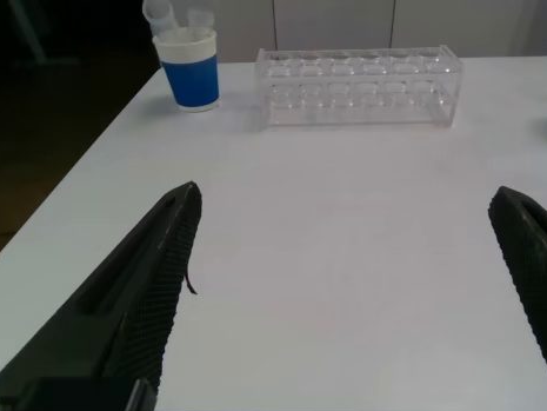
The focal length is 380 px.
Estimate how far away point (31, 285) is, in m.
0.291
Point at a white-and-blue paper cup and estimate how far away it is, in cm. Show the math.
Pixel: (187, 58)
Edges: (185, 42), (191, 110)
Size in pixels = √((191 - 185)² + (110 - 42)²) = 68 px
Physical size ≈ 8.7 cm
Distance from the camera = focal length · physical size / size in pixels = 380 · 8.7 / 68 = 48.6 cm
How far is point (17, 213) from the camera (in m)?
1.583
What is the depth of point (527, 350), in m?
0.242
